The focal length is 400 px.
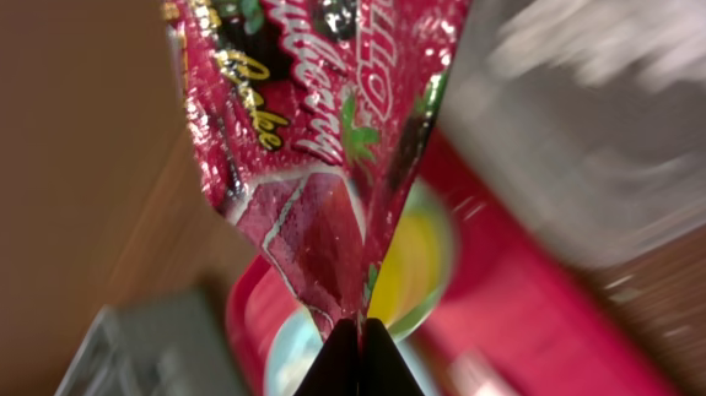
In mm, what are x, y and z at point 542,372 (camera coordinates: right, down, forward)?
(114, 105, 240)

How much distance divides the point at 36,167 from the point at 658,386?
55.5 centimetres

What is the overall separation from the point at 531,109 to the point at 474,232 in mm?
85

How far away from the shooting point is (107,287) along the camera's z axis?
2.232ft

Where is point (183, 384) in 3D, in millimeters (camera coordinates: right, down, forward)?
(-172, 189, 408)

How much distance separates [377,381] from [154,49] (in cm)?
41.6

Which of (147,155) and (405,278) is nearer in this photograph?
(405,278)

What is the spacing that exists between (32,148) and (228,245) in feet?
0.711

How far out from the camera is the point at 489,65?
25.2cm

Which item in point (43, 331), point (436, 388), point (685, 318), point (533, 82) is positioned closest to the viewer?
point (685, 318)

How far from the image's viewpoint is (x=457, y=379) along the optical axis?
10.75 inches

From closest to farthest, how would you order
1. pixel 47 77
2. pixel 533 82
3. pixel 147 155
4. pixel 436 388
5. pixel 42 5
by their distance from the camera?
pixel 533 82, pixel 436 388, pixel 42 5, pixel 47 77, pixel 147 155

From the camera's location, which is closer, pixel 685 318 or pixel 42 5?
pixel 685 318

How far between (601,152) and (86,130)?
466mm

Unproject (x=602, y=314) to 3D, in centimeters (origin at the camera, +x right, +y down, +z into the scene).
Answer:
(13.9, 6.5, 22.0)

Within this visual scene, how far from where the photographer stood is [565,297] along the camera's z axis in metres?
0.229

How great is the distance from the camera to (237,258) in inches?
17.20

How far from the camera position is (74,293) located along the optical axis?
65.2cm

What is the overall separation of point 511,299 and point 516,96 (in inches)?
4.99

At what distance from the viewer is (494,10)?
0.247 m

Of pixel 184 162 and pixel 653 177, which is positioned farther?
pixel 184 162

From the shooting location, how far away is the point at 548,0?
0.190 m

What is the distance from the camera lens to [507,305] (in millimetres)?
251
